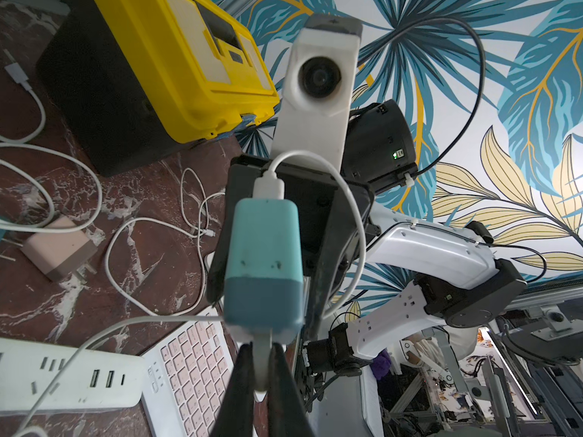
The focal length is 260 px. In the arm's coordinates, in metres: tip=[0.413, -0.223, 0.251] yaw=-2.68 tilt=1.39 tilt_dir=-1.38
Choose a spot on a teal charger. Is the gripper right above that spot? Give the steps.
Teal charger: at (264, 270)
Going straight down, the gripper lands at: (13, 409)
Offset right in the picture: about -0.022 m, after correcting for the viewing angle (in raw pixels, the point is right of the landing spot)
Offset up in the picture: about 0.016 m
Picture right, in the arm's axes = (cos(yaw), sin(yaw)) = (cos(-2.68), sin(-2.68)) = (-0.895, -0.445)
Picture up, in the arm's axes = (-sin(yaw), cos(yaw)) = (0.445, -0.895)
Move = offset right * picture right + offset up * picture up = -0.022 * (-0.895, -0.445) + 0.016 * (0.445, -0.895) = (0.027, -0.005) m
New position = tip + move = (0.413, -0.223) + (0.027, -0.005) = (0.440, -0.228) m
Length of the move = sqrt(0.027^2 + (-0.005)^2) = 0.027 m
Lined up (within 0.02 m)? 0.027 >= 0.02, so no
